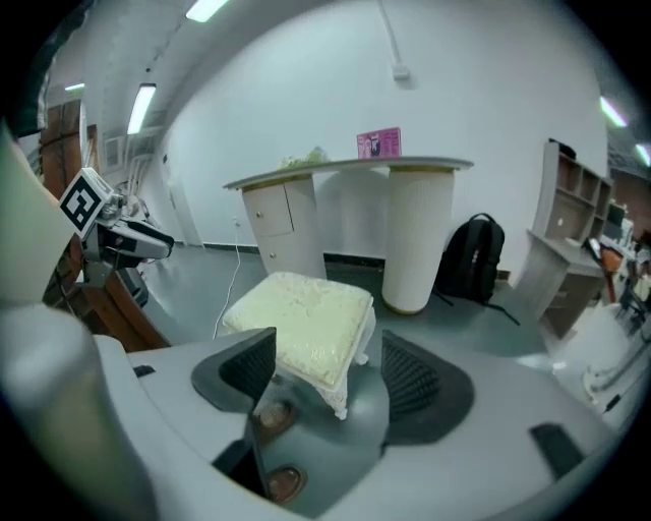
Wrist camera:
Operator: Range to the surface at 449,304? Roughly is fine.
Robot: 80 centimetres.
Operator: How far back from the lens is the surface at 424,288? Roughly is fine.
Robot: 68 centimetres.
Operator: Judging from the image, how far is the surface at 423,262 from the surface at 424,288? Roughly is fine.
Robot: 17 centimetres.
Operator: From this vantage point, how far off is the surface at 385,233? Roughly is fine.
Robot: 105 centimetres.
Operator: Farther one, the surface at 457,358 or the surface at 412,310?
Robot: The surface at 412,310.
